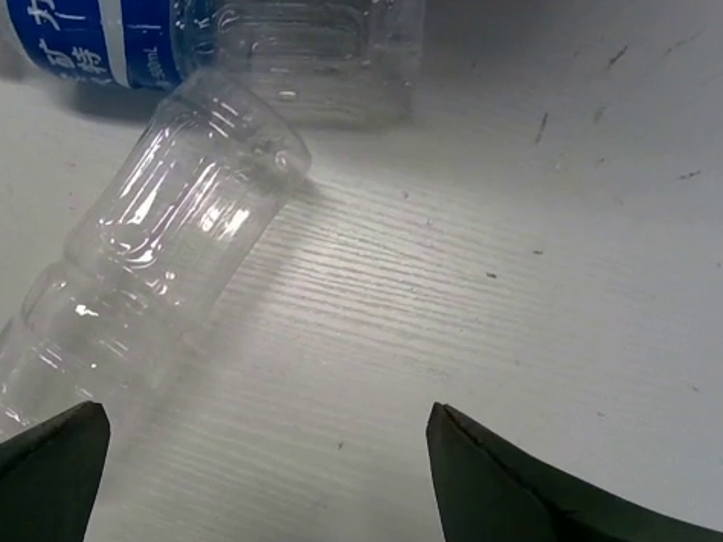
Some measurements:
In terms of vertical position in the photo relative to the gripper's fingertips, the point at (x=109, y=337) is further up.
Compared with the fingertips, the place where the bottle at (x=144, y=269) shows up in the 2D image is higher.
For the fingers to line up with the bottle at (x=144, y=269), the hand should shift 6.3 cm left.
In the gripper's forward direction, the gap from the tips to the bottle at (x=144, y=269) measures 12.2 cm.
